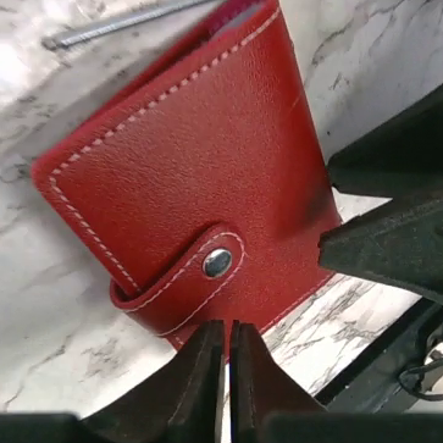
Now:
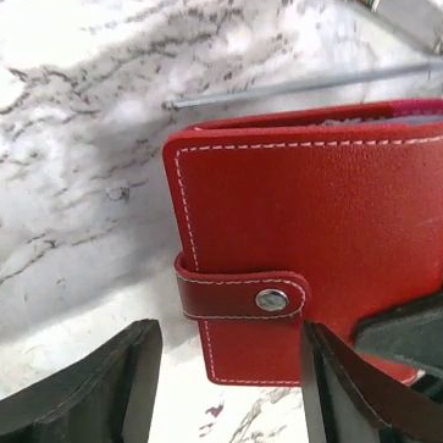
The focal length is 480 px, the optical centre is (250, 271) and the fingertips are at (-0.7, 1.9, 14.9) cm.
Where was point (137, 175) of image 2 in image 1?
[34, 144]
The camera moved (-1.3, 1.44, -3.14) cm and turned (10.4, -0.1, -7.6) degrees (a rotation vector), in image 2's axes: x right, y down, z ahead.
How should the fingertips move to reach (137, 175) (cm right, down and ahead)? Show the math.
In image 1: (34, 144)
Lens distortion: small
Without the rotation = (34, 144) rotated by (-10.4, 0.1, 7.6) degrees = (55, 208)
Shift in x = 55 - 137 = -82 px
Pixels from centre = 55 - 250 = -195 px
Depth = (focal length · move right - pixels from centre · move ahead) / shift = (480 · (-1.3) - (-195) · (-3.14)) / (-82) = (-624 - 612.3) / (-82) = -1236.3 / (-82) = 15.1 cm
Right of the camera = (x - centre x) · depth / focal length = (137 - 250) · 15.1 / 480 = -3.6 cm
Down from the camera = (y - centre y) · depth / focal length = (175 - 271) · 15.1 / 480 = -3.0 cm
From the fingertips = (right, down, depth) - fingertips = (-3.6, -3.0, 15.1) - (-0.7, 1.9, 14.9) = (-2.9, -4.9, 0.2) cm
Would closing now pinch that exact spot? no
